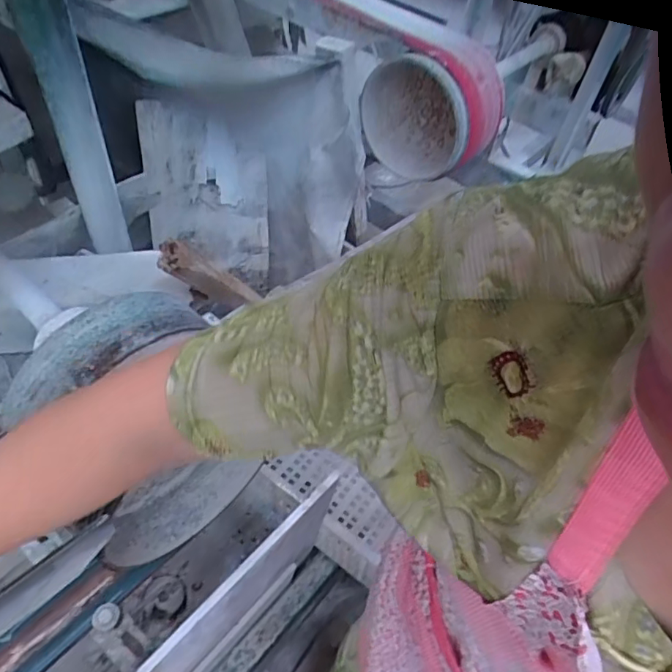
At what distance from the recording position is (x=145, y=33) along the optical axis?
1027 millimetres

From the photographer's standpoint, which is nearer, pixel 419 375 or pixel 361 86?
pixel 419 375

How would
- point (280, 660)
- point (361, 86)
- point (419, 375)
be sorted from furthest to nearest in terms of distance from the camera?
point (361, 86) → point (280, 660) → point (419, 375)

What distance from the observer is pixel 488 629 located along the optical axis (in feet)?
1.320

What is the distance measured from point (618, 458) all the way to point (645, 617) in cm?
9.4

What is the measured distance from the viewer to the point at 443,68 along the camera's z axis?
3.668 ft

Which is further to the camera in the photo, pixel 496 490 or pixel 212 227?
pixel 212 227

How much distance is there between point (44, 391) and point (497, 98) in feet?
3.650

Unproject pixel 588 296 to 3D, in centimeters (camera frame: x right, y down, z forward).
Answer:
(8.9, -1.4, 18.9)

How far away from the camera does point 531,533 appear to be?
0.773 ft

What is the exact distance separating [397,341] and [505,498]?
105 mm

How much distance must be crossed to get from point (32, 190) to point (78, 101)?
27.3 cm

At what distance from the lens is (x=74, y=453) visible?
289 mm

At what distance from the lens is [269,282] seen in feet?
5.091

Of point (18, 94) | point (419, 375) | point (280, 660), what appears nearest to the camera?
point (419, 375)

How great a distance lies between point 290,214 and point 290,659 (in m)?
1.012

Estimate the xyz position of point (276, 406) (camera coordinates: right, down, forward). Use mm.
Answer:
(-28, 33, 253)

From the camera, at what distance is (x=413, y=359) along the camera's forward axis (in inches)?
8.92

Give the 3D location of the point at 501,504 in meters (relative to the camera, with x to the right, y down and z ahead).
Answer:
(0.082, 0.084, 0.268)

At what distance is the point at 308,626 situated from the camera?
3.512 feet

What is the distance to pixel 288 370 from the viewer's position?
0.249 meters
